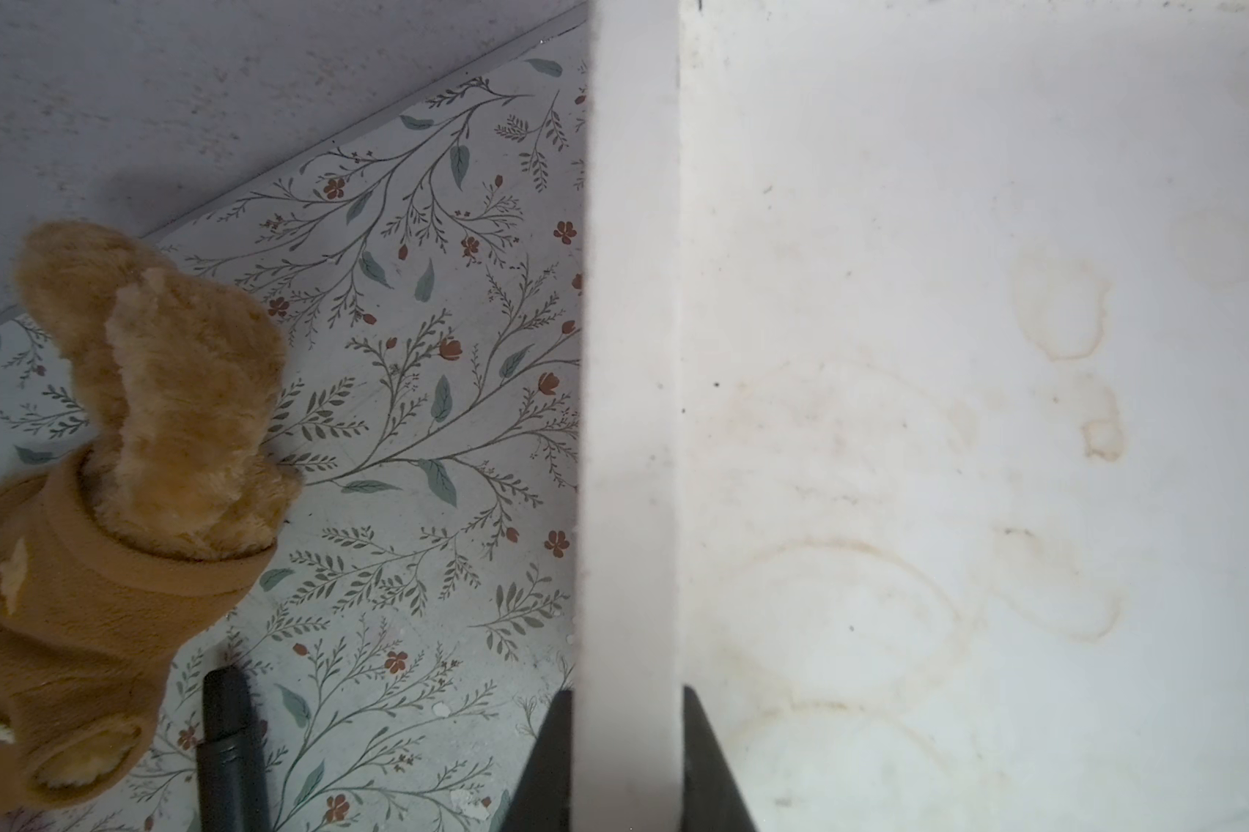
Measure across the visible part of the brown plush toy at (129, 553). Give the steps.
Actual span ≈ 23.7 cm
Endpoints: (91, 797), (175, 268)
Span in the image = √((175 − 91)² + (797 − 268)²) = 536 px
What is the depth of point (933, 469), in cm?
10.9
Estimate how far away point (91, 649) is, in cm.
24.0
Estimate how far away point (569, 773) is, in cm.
7.0
